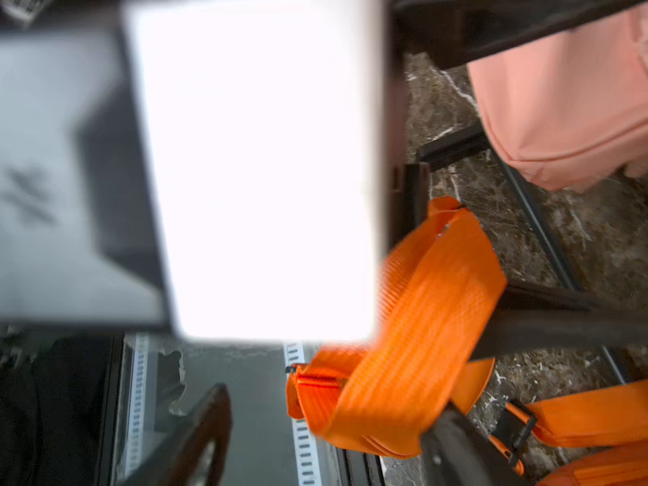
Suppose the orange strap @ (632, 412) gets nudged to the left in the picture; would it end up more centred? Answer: yes
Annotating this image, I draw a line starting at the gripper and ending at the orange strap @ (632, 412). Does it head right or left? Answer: right
